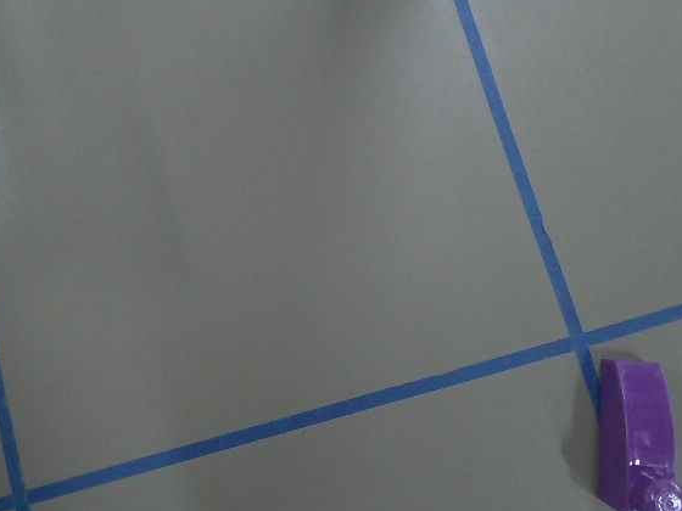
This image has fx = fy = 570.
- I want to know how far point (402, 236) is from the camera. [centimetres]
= 40.8
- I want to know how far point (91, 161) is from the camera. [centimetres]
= 41.6
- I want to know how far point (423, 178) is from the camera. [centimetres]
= 41.3
